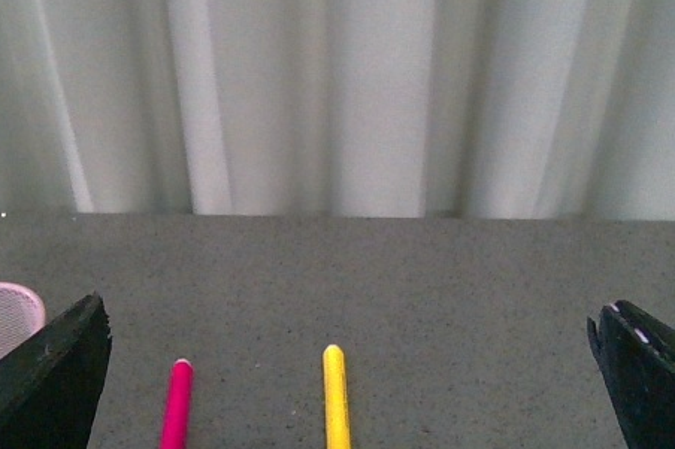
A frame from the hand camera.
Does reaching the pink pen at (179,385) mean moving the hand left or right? Left.
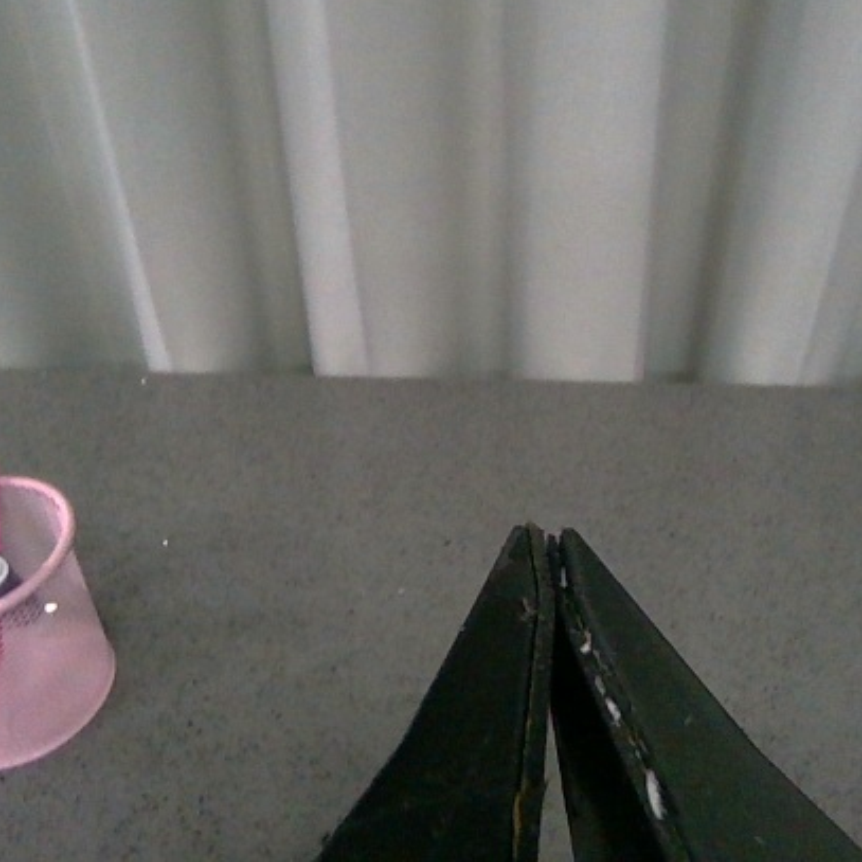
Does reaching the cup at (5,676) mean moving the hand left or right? Left.
